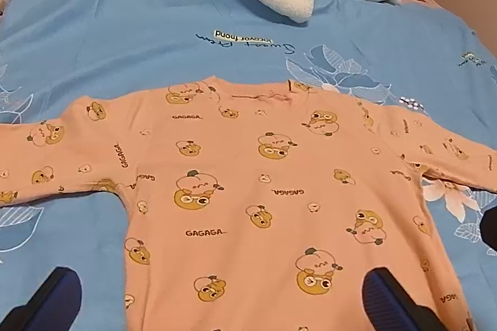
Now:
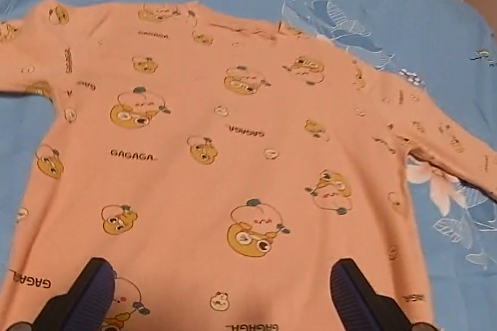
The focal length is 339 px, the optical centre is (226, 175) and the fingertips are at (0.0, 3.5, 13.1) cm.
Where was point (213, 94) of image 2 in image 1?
[253, 164]
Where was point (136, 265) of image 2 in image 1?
[234, 321]
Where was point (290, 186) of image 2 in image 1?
[334, 230]
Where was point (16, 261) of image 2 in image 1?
out of view
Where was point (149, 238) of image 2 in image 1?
[238, 298]
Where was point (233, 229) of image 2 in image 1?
[300, 275]
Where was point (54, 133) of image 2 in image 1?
[134, 226]
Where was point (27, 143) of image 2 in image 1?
[112, 238]
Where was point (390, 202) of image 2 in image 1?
[416, 224]
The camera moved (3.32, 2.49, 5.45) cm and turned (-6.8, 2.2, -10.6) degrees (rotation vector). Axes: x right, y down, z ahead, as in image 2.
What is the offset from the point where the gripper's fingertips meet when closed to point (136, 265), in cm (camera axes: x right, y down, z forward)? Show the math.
Match in image 1: (234, 321)
Lens distortion: small
Corrected for the turn = (234, 321) rotated by (6.8, -2.2, 10.6) degrees = (199, 274)
Shift in x = 199 - 136 = 63 px
Pixels from centre = 199 - 226 = -27 px
Depth = (focal length × move right - pixels from centre × move ahead) / shift = (339 × 3.32 - (-27) × 5.45) / 63 = (1125.48 - (-147.15)) / 63 = 1272.63 / 63 = 20.2 cm
Right of the camera ≈ -5.7 cm
Down from the camera ≈ 5.7 cm
From the fingertips = (right, down, depth) - fingertips = (-5.7, 5.7, 20.2) - (0.0, 3.5, 13.1) = (-5.7, 2.2, 7.1) cm
Would closing now pinch that exact spot? no
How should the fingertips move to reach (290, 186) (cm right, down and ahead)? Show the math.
Match in image 1: (334, 230)
Lens distortion: too large to triangulate
Depth by eye ≈ 26.5 cm
Right of the camera = (x - centre x) × depth / focal length = (290 - 226) × 26.5 / 339 = 5.0 cm
Down from the camera = (y - centre y) × depth / focal length = (186 - 175) × 26.5 / 339 = 0.9 cm
From the fingertips = (right, down, depth) - fingertips = (5.0, 0.9, 26.5) - (0.0, 3.5, 13.1) = (5.0, -2.6, 13.4) cm
Would closing now pinch that exact spot? no
